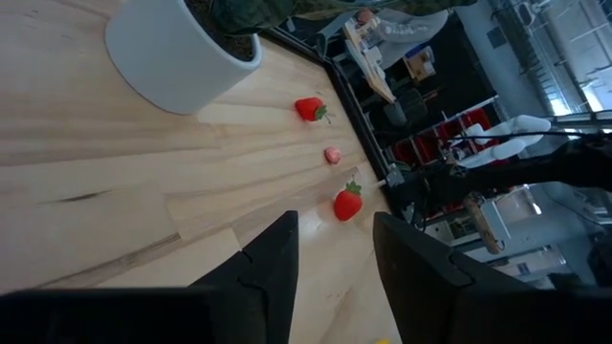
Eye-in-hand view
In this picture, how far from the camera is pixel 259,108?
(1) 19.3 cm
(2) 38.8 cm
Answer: 2
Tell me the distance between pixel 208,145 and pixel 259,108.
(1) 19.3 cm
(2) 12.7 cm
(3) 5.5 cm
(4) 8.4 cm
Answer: 2
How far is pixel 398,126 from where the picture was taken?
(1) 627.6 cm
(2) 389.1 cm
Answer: 2
